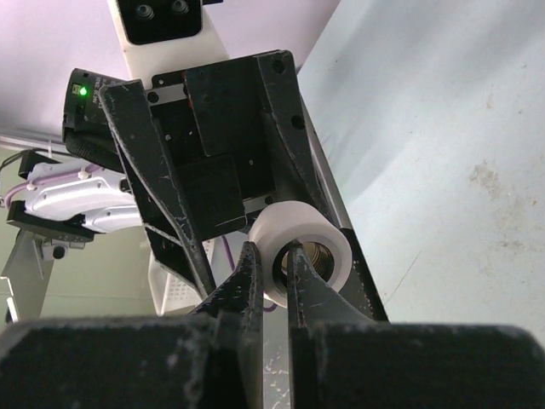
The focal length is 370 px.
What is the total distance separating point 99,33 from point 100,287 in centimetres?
127.7

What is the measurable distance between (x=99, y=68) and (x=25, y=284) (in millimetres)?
415

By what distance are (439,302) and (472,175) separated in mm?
120

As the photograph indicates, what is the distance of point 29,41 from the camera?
22.77 inches

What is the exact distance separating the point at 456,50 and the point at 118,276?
5.096ft

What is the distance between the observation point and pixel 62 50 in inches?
23.61

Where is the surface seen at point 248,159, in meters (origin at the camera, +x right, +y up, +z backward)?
(-0.015, 0.027, -0.221)

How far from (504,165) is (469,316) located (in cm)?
13.1

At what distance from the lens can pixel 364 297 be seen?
42.0 centimetres

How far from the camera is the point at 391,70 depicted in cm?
44.3

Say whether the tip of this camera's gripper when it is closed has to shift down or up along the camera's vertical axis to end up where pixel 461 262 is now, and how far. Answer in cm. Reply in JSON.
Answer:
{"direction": "down", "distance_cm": 3.4}

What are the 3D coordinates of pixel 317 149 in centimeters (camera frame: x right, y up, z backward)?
(6.9, 8.4, -56.3)

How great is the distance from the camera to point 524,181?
0.284m

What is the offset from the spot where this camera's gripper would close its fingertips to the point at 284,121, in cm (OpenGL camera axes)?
(0.5, 6.3, -4.9)

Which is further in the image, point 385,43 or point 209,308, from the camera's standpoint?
point 385,43

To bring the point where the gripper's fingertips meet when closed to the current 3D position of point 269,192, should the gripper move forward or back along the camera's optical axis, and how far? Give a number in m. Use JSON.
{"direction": "forward", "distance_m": 0.083}

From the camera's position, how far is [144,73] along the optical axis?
204 millimetres

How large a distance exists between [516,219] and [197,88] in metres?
0.261

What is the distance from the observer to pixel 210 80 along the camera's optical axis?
0.203 metres

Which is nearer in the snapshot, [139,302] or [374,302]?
[374,302]

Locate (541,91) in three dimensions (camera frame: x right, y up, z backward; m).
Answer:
(0.212, 0.089, -0.283)

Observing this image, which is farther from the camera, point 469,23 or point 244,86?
point 469,23

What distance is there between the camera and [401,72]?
42.6 cm

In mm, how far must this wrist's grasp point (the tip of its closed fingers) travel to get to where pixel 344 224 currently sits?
339

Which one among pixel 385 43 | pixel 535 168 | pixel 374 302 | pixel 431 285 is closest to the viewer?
pixel 535 168

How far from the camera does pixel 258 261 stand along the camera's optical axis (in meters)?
0.124

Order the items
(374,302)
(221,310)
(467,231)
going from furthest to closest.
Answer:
(374,302) → (467,231) → (221,310)
